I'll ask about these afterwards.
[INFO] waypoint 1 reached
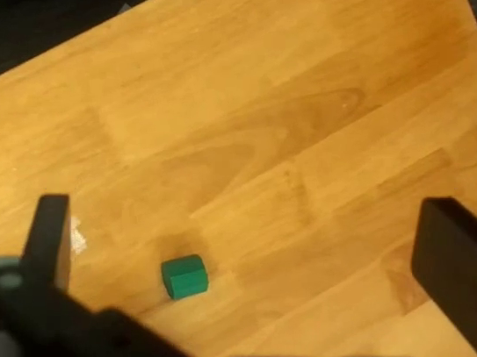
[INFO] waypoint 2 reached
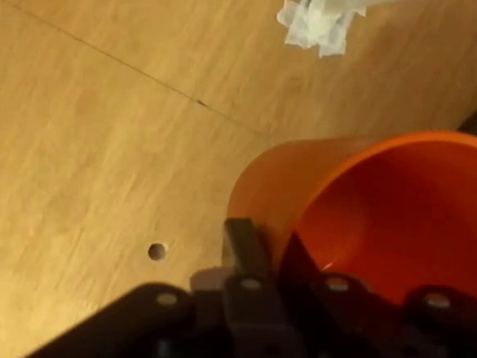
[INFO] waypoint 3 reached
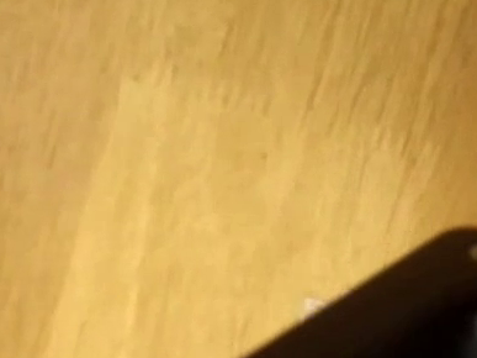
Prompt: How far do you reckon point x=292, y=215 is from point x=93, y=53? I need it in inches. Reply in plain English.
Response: Approximately 2.4 in.

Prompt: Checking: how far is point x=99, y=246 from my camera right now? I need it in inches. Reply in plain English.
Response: It's about 9.2 in away.

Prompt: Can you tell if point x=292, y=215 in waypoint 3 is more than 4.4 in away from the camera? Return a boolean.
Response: true

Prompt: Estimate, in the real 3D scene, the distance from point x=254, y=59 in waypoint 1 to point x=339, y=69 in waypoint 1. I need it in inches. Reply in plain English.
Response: About 3.9 in, straight-line.

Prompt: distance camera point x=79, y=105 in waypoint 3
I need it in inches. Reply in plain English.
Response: That's 8.9 in.

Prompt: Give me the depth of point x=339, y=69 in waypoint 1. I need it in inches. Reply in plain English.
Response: Looks like 28.5 in.

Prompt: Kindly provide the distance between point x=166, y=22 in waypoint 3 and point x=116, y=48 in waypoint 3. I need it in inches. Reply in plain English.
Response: Straight line: 0.5 in.

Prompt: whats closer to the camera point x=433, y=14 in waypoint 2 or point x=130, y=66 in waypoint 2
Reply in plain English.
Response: That's point x=130, y=66 in waypoint 2.

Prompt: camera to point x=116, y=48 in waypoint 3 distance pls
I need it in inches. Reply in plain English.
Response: It's roughly 8.8 in from the lens.

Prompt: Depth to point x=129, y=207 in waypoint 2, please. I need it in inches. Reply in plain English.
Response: Its depth is about 12.1 in.

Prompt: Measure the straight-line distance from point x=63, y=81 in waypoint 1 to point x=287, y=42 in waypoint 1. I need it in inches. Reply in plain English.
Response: ~9.5 in

